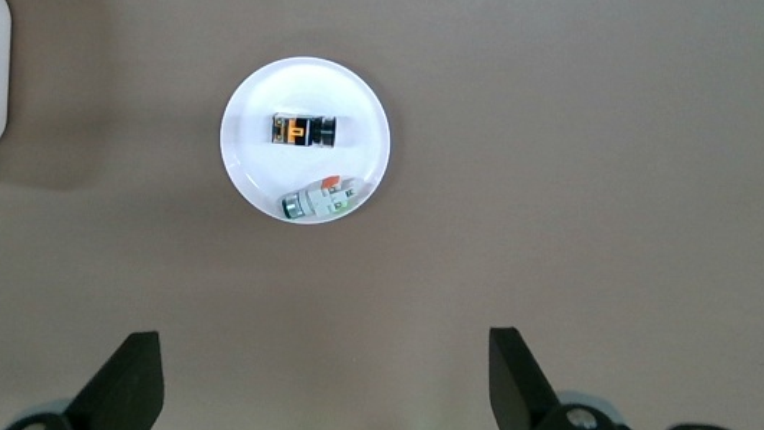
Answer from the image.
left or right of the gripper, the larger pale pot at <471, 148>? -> not visible
